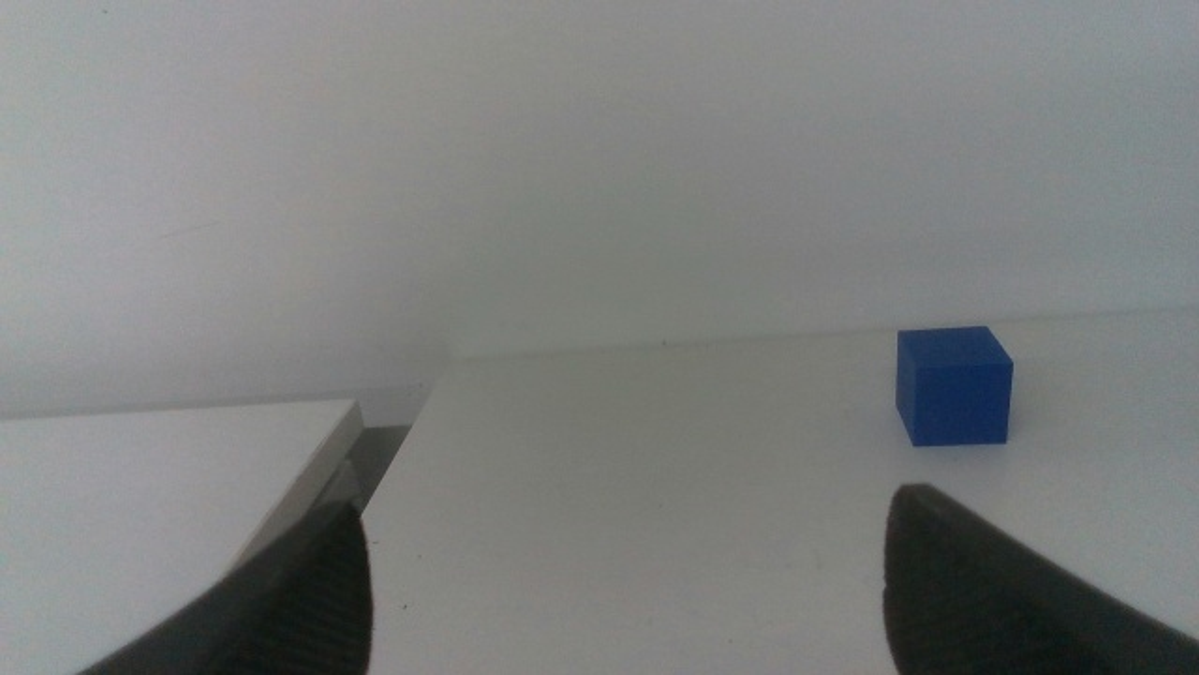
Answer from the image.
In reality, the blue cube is 6.1 cm wide.
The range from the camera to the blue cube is 46.7 cm.
